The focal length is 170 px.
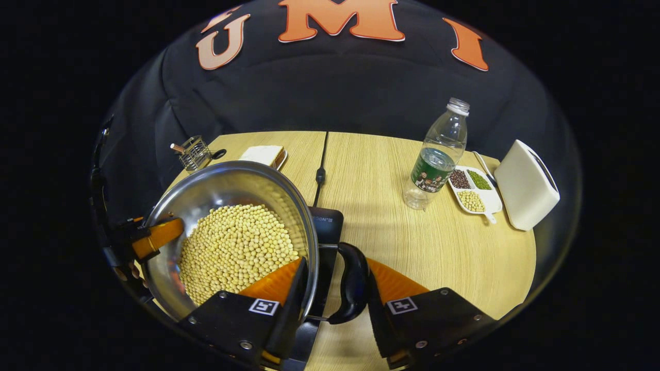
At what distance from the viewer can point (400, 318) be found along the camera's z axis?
54mm

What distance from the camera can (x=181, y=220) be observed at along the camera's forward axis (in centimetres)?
18.2

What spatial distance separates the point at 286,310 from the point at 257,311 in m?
0.016

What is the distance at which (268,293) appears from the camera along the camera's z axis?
0.275ft

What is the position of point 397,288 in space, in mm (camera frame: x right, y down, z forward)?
(43, 60, 84)

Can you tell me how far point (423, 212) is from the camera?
0.281 metres

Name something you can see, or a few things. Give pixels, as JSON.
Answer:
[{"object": "light wooden counter", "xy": [412, 247]}, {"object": "black induction cooktop", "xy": [325, 221]}]

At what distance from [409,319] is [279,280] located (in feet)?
0.276

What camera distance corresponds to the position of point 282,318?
0.063 m

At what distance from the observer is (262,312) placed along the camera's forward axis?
61 mm

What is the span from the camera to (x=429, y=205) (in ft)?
0.953

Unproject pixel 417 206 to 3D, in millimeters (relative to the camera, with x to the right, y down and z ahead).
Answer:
(166, 11, 279)

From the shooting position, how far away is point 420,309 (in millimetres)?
56

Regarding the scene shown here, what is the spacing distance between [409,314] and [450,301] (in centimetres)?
2.5
